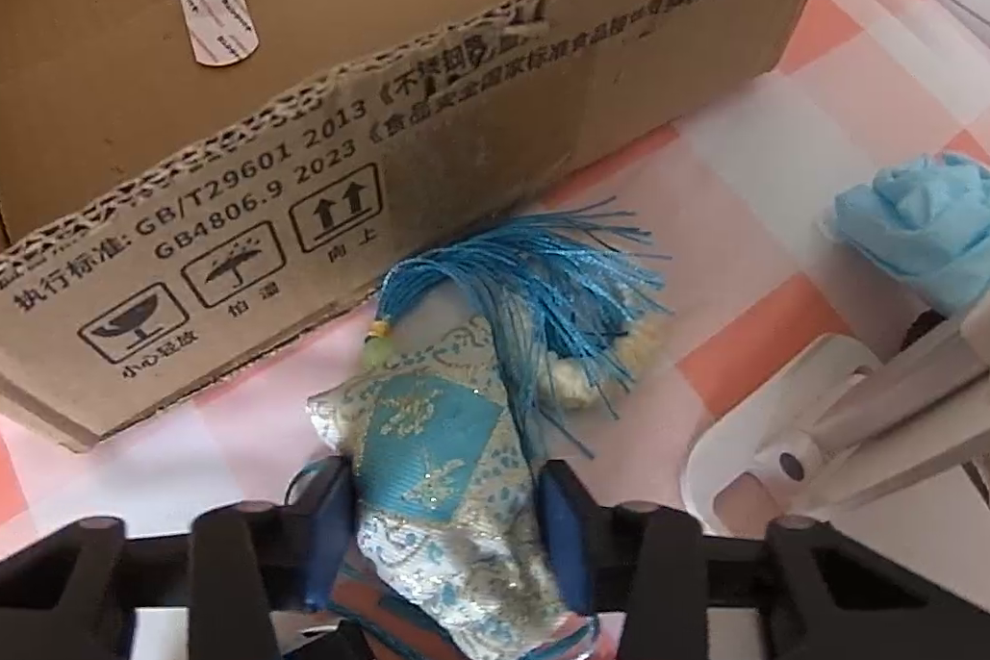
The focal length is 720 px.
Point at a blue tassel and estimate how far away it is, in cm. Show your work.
Position in the image: (561, 281)
Edges: (464, 239), (631, 379)
Size in pixels = sqrt((631 - 464)^2 + (379 - 239)^2) = 218 px
Actual size: about 5.5 cm
Depth = focal length * actual size / size in pixels = 720 * 5.5 / 218 = 18.2 cm
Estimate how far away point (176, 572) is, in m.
0.091
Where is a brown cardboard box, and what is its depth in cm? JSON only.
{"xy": [101, 220], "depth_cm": 10.8}
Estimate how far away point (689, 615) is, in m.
0.073
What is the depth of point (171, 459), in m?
0.170
